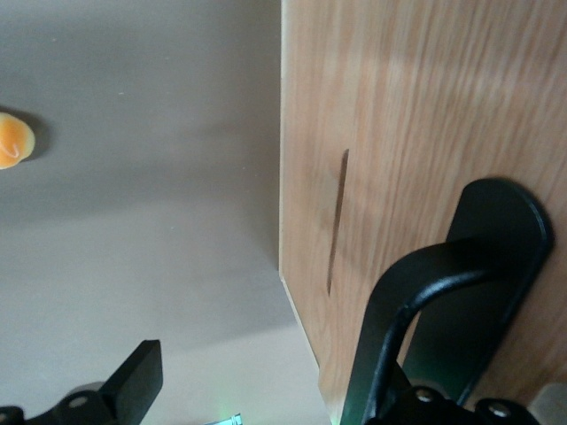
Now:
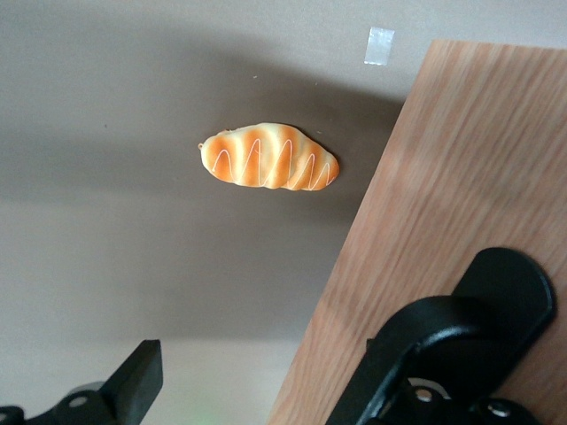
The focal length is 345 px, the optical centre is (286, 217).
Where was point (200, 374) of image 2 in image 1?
[60, 385]
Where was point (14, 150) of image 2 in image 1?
out of view
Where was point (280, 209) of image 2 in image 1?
[5, 198]
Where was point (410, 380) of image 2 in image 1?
on the gripper
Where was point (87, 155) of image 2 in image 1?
out of view
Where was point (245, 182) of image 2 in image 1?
out of view
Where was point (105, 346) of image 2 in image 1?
out of view
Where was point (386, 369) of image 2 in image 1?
on the gripper
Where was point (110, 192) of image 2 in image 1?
out of view
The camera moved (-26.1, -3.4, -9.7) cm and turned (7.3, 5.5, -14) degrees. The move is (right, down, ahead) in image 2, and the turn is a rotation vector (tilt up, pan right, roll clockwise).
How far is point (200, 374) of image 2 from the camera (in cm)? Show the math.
Match in image 1: (60, 385)
Lens distortion: small
With the camera's turn undone = (60, 385) rotated by (-7.3, -5.5, 14) degrees = (-54, 384)
Parallax in x = -54 - 200 = -254 px
Pixels from centre = -54 - 286 = -340 px
Depth = (focal length * move right - pixels from centre * move ahead) / parallax = (345 * (-26.1) - (-340) * (-9.7)) / (-254) = (-9004.5 - 3298) / (-254) = -12302.5 / (-254) = 48.4 cm
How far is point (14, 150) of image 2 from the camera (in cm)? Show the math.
Match in image 1: out of view, so can't triangulate
Depth: about 28.8 cm
